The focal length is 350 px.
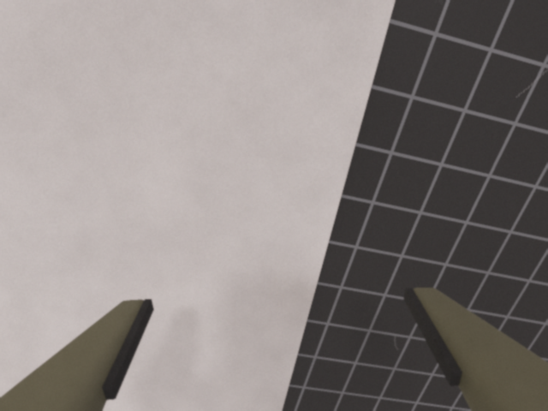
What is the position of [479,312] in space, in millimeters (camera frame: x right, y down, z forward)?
(106, 55, 182)

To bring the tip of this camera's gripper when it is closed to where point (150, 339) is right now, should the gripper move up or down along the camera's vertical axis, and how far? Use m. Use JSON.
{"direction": "down", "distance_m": 0.041}

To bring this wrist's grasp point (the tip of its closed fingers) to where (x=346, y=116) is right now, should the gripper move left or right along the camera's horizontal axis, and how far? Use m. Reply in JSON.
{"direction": "right", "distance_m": 0.027}

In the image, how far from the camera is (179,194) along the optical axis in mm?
147

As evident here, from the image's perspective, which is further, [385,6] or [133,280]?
[133,280]

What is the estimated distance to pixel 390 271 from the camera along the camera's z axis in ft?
0.555

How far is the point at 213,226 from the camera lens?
15.3cm

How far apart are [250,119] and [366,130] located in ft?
0.155

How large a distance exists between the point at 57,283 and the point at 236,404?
0.114 metres

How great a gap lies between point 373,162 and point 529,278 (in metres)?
0.105

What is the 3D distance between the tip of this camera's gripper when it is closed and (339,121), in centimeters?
7.5

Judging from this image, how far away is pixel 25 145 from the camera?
0.136m

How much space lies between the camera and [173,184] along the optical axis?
0.476 feet

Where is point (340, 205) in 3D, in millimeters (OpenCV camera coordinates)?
(29, 0, 155)

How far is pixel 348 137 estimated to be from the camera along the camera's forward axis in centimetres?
14.1

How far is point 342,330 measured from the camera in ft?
0.597

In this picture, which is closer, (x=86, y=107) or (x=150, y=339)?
(x=86, y=107)

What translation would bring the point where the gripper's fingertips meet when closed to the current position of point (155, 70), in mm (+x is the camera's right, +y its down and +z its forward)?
(-44, -75, 30)

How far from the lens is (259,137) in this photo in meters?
0.139

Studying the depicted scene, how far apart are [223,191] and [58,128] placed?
0.067 m

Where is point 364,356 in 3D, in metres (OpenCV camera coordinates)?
(0.049, 0.082, 0.190)

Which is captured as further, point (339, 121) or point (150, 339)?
point (150, 339)

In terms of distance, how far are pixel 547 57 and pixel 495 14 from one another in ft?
0.093

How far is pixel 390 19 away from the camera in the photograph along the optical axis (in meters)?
0.127

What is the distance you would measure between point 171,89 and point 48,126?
0.163 ft
